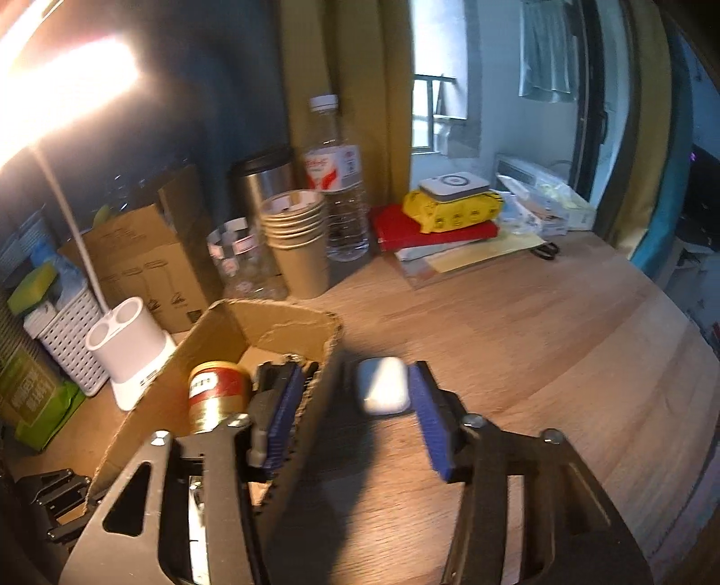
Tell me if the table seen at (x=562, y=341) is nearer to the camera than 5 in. No.
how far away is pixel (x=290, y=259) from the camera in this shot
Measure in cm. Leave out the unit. 29.2
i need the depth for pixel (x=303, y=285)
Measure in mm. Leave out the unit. 322
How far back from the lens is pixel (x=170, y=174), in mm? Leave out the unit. 262
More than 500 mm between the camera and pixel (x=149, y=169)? No.
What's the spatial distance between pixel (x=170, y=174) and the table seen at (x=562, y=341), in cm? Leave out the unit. 49.5
